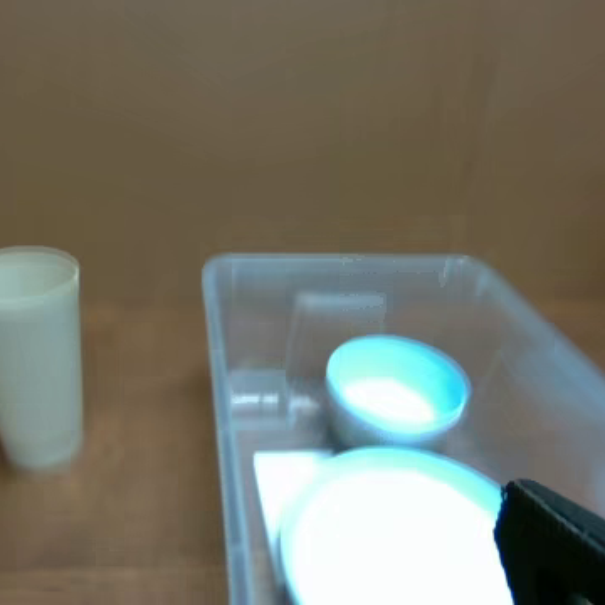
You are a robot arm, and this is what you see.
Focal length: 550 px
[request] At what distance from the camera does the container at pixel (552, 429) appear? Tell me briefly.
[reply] Close to 42.9 centimeters.
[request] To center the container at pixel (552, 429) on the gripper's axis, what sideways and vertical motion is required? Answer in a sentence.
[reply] The gripper should go 25.2 centimeters to the right and 20.6 centimeters down.
